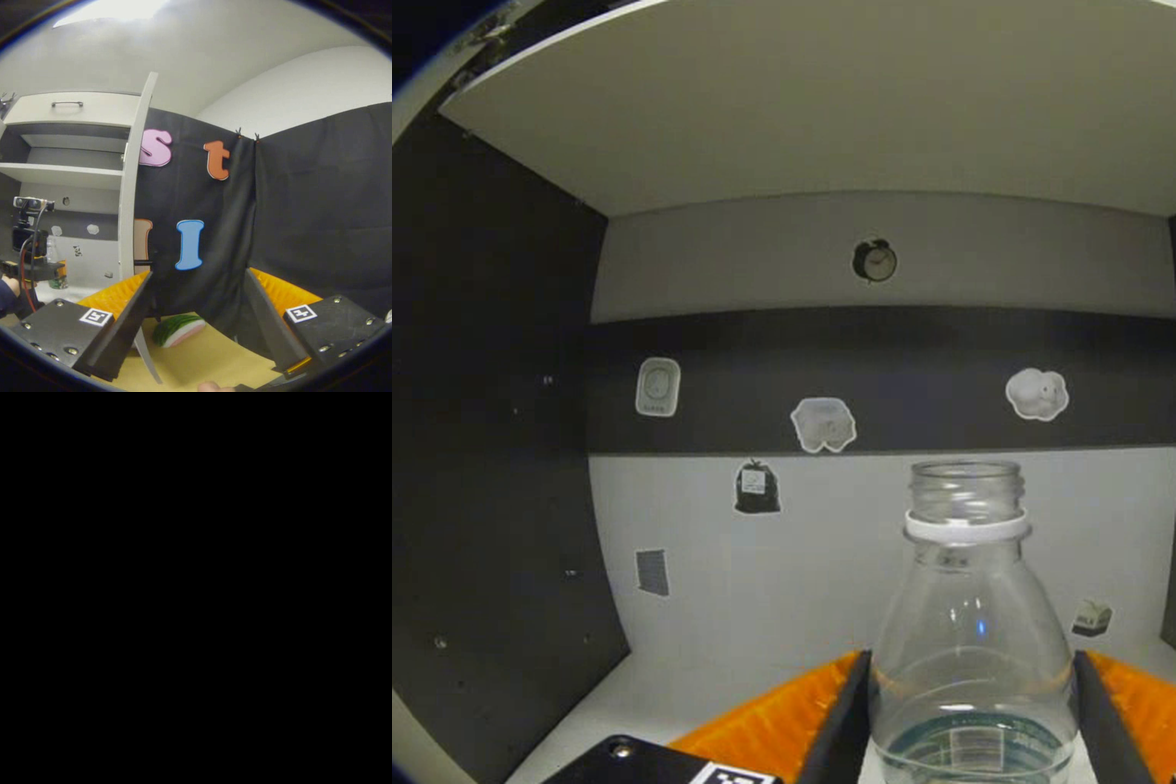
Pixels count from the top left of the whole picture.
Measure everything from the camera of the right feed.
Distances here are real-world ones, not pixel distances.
Please estimate how far pixel <871, 624> lies from pixel <1083, 284>. Roughly is fine.
roughly 34 centimetres

Let me know the depth of pixel <924, 509>. Roughly is fine.
About 12 centimetres.

From this vantage point, how far off is pixel <871, 624>? Roughly is fine.
Looks like 33 centimetres.

Could you estimate how far pixel <963, 209> is from the camera? Roughly is fine.
It's roughly 33 centimetres from the lens.

Work out whether pixel <1083, 284> or pixel <682, 186> is the more distant one.
Farther: pixel <682, 186>

How far is pixel <706, 134> from where the picture was taken? Roughly is fine.
It's roughly 28 centimetres from the lens.

Report the depth value at pixel <611, 555>. Roughly is fine.
Around 39 centimetres.

Distance between pixel <924, 509> and pixel <611, 555> please
Roughly is fine.
Best guess: 36 centimetres.

